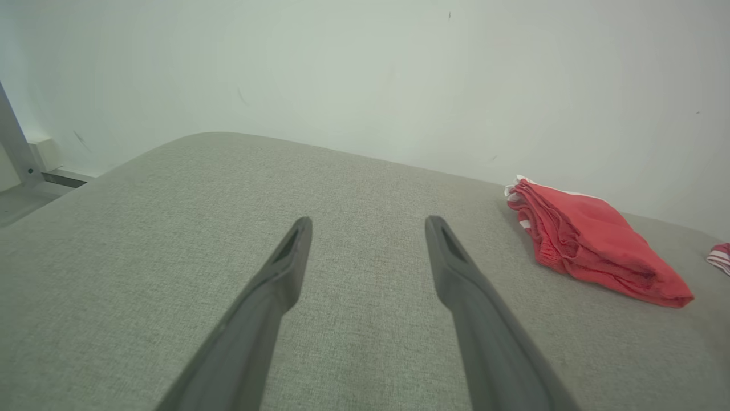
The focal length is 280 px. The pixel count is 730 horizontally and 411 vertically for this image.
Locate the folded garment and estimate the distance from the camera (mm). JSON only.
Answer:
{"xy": [592, 240], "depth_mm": 265}

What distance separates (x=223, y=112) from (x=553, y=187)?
810mm

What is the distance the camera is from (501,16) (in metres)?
0.496

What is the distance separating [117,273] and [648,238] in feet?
2.121

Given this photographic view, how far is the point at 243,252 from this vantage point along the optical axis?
0.788 feet

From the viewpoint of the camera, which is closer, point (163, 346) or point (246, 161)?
point (163, 346)

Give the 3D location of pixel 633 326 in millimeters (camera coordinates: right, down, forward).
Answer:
(246, 102, 242)

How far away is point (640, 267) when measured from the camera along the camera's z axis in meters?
0.249

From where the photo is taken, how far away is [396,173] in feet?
1.388

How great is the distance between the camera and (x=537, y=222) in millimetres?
303

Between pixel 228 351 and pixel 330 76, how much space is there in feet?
2.024

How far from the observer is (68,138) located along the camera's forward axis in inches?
28.06

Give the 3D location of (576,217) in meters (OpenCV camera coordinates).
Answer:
(0.224, 0.002, 0.289)

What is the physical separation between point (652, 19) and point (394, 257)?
0.674 metres

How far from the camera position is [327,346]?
0.623 feet

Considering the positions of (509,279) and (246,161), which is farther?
(246,161)

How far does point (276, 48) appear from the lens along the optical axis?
56.2cm

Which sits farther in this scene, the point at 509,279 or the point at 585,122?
the point at 585,122
